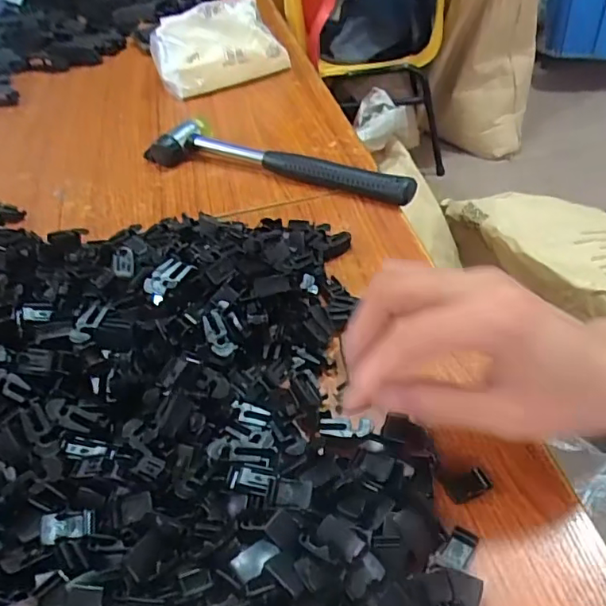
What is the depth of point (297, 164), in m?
0.460
